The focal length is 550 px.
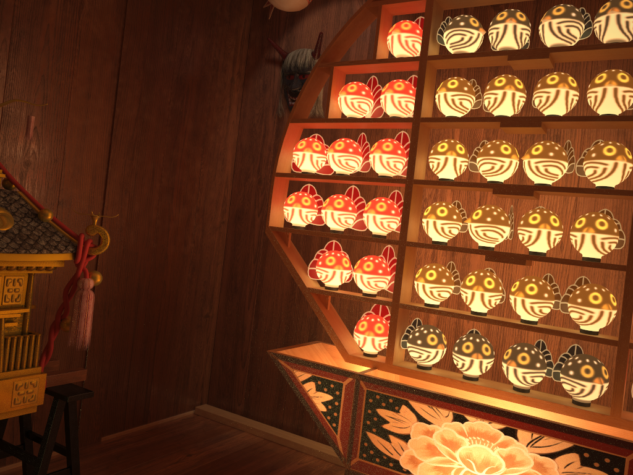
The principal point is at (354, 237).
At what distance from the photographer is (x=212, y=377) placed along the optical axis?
10.3ft

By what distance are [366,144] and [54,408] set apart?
1452 mm

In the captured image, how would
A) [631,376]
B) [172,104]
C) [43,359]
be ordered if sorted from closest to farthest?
[43,359] < [631,376] < [172,104]

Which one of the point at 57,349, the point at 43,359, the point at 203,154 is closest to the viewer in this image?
the point at 43,359

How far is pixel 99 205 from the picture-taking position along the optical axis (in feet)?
7.98

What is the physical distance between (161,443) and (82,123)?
4.96 ft

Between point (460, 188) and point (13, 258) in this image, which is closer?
point (13, 258)

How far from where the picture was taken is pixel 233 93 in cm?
309

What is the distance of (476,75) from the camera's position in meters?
2.49

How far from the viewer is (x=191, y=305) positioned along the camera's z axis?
2.97 m

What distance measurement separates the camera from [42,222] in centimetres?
173

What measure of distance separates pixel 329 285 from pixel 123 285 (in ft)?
3.62

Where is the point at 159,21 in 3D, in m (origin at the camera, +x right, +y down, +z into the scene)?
(-0.93, -1.03, 2.61)

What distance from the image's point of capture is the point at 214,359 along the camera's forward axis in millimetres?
3150

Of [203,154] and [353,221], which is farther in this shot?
[203,154]

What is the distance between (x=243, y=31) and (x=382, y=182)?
1.66m

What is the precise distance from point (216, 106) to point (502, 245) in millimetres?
1703

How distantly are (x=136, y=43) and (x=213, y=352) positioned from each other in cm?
170

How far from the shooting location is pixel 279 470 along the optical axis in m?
2.46

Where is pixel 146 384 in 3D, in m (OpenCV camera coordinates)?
(-1.05, 0.74, 2.76)

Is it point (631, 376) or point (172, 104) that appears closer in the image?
point (631, 376)

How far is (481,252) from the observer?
5.91 ft

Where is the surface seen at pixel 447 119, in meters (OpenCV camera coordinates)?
(0.32, -0.41, 1.88)
